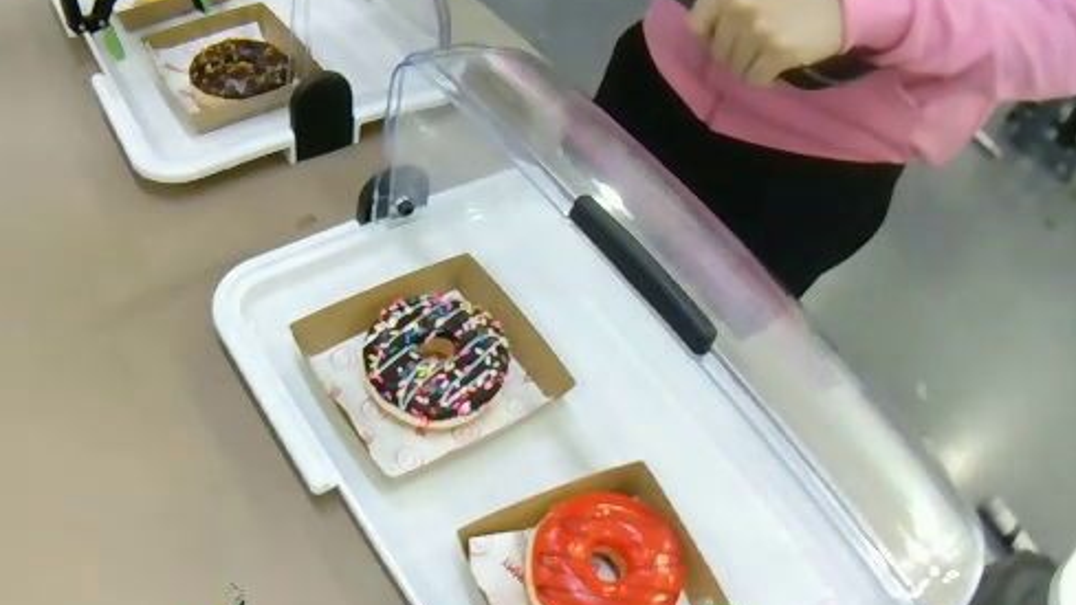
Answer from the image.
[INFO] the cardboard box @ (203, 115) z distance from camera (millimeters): 618
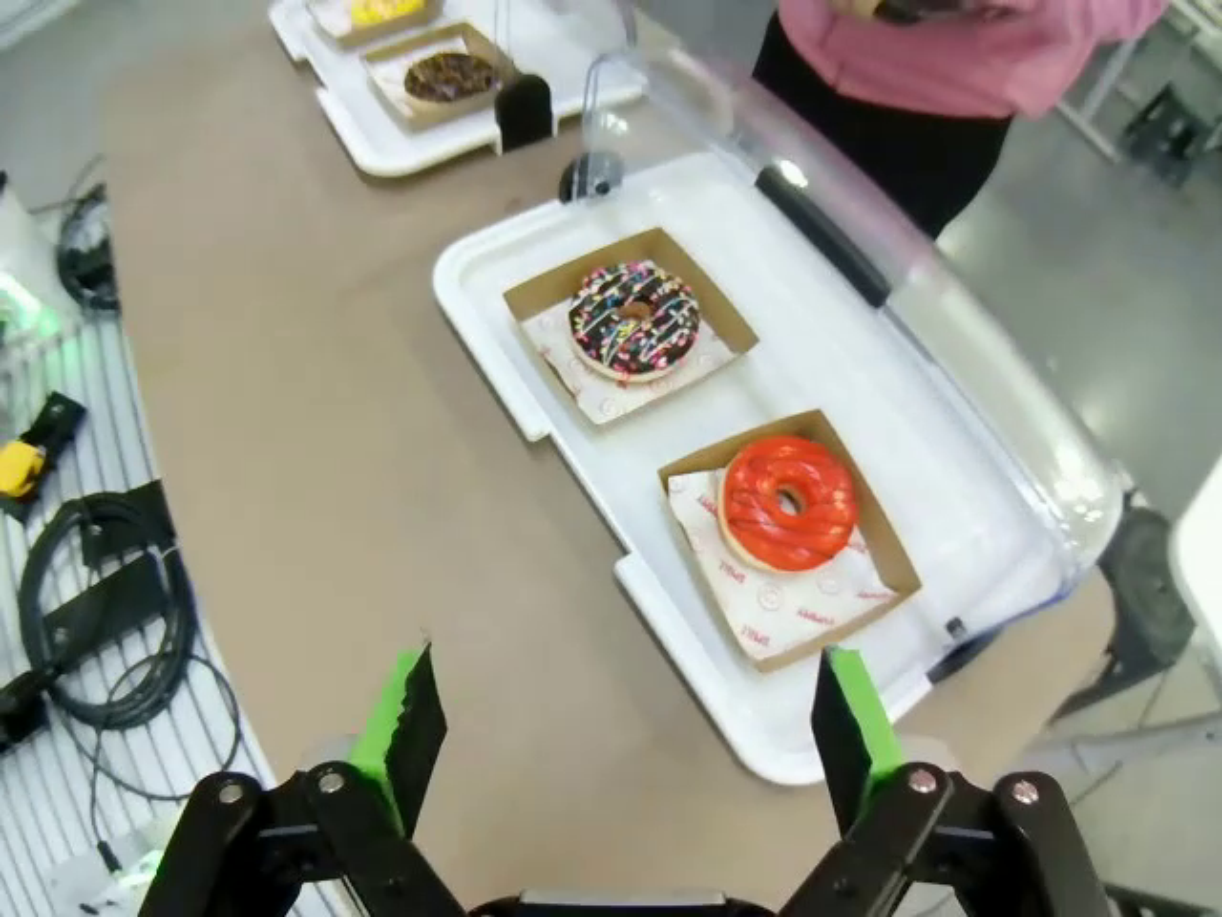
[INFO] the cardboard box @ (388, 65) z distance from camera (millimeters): 639
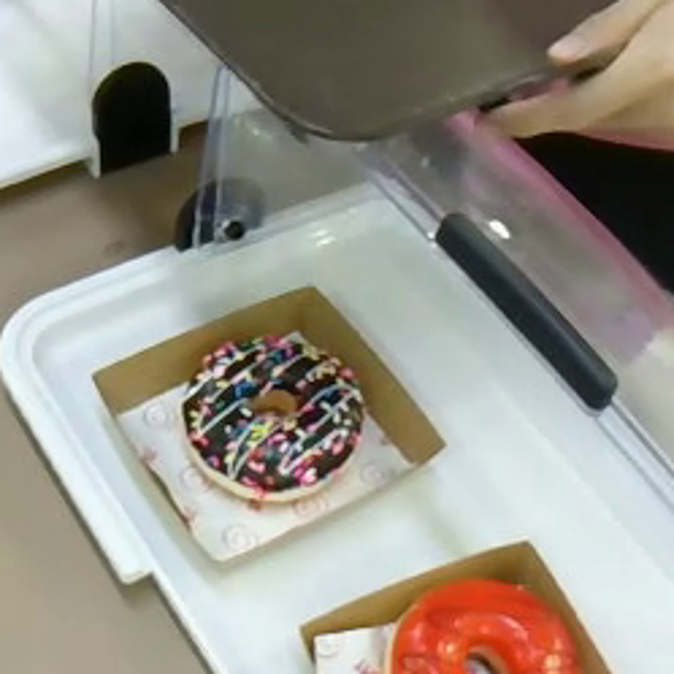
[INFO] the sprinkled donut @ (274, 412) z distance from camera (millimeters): 498
